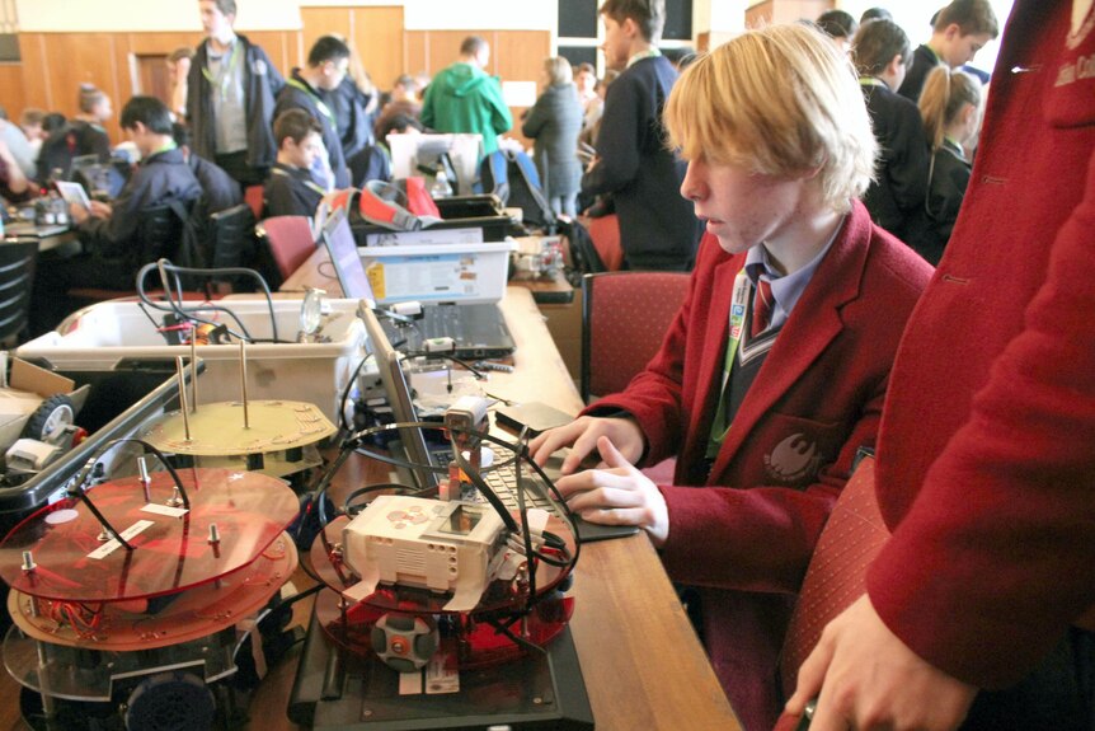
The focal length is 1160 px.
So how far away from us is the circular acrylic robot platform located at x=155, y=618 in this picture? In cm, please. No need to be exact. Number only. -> 86
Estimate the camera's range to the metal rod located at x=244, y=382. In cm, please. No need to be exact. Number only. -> 116
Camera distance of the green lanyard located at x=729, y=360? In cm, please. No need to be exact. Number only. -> 132
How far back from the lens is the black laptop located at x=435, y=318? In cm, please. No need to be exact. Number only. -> 178
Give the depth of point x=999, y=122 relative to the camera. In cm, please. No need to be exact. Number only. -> 82
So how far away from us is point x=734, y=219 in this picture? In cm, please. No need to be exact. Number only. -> 118
